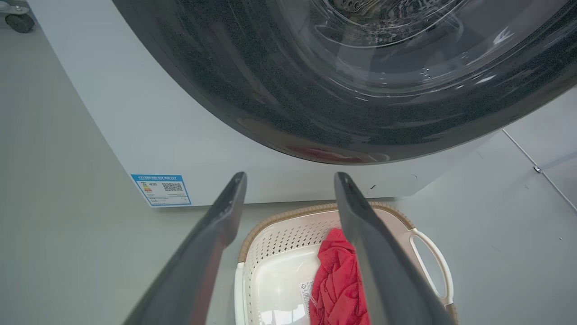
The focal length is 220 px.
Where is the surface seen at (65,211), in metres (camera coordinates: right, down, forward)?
(-0.393, 0.068, 0.367)

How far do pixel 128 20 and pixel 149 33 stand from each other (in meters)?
0.014

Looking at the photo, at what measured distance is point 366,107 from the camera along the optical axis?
24.2cm

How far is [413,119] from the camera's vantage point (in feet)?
0.847

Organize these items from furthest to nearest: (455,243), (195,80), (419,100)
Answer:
1. (455,243)
2. (419,100)
3. (195,80)

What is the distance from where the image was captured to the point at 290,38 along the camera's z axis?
18.8cm

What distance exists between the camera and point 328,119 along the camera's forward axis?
0.237 m

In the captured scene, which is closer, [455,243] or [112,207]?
[112,207]

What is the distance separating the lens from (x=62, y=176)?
0.401m

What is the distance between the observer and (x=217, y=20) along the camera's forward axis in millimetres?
156

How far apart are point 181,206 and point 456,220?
2.323ft

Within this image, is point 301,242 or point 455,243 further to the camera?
point 455,243

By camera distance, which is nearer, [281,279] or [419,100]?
[419,100]

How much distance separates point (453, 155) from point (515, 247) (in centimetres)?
48.7

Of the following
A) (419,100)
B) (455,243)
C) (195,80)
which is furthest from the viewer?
(455,243)

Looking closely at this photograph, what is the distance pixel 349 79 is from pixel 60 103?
0.674m

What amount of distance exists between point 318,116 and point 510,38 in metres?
0.218

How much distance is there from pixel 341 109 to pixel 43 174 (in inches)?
21.70

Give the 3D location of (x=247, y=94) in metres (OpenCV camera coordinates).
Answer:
(-0.038, -0.072, 0.199)

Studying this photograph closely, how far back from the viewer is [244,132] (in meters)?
0.233

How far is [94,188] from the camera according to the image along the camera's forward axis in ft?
1.328

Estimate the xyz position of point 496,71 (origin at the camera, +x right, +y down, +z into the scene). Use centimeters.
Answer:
(23.1, -11.3, 23.3)

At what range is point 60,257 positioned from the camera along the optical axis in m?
0.326
